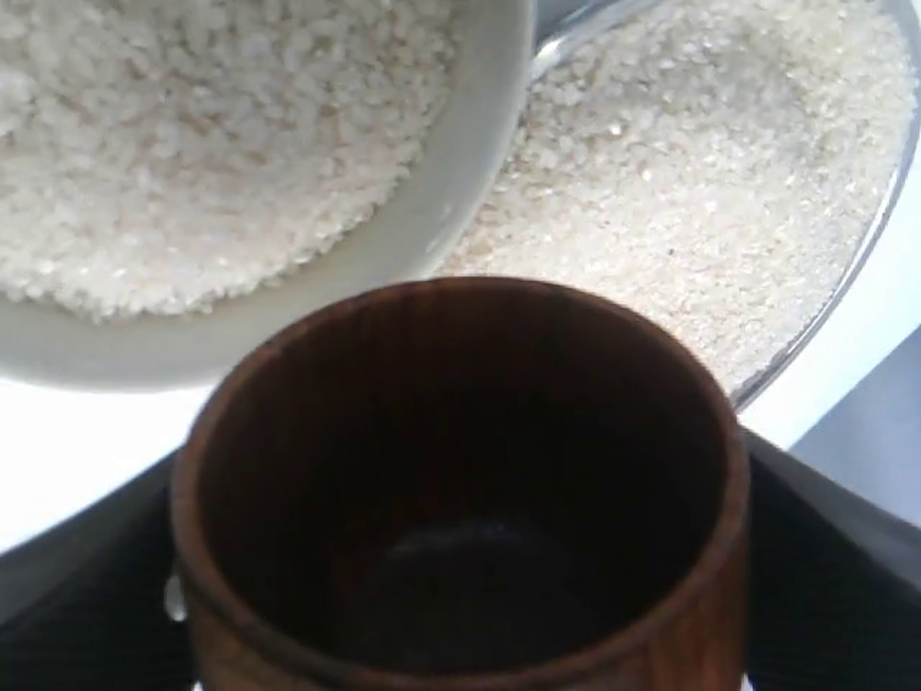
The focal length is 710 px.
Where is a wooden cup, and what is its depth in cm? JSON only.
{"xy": [461, 475], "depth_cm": 13.0}
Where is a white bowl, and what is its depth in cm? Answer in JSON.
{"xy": [482, 157], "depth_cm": 15.4}
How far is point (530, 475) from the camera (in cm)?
12.9
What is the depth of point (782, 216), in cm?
24.6
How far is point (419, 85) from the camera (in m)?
0.14
